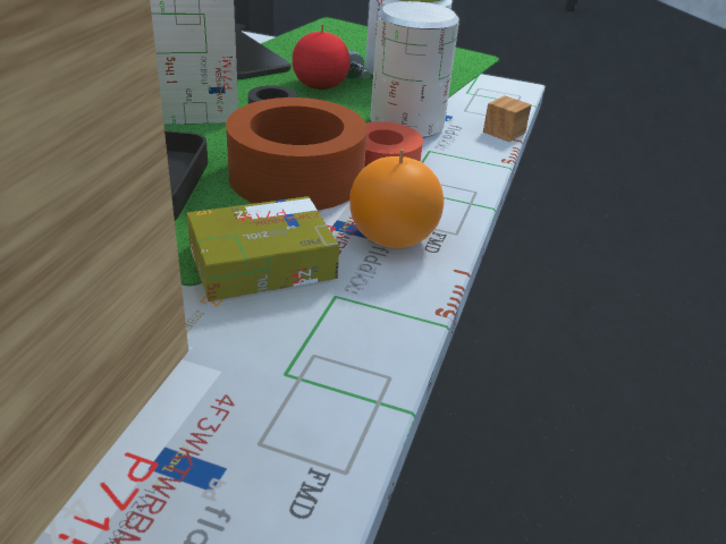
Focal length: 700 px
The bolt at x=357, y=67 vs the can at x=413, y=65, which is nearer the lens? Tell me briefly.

The can is closer.

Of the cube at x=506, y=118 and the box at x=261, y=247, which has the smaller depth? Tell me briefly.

It looks like the box is nearer.

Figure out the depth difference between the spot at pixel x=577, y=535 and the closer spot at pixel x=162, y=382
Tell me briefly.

The gap is 72.5 centimeters.

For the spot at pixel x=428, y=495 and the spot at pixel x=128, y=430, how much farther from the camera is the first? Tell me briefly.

by 79.6 centimeters

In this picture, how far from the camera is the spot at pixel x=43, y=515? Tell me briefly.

Its depth is about 30.9 centimeters.

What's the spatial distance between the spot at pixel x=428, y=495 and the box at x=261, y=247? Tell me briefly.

That's roughly 82.5 centimeters.

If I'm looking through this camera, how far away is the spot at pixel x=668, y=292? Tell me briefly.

167.3 centimeters, roughly.

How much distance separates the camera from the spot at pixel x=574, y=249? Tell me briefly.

It's about 180.2 centimeters away.

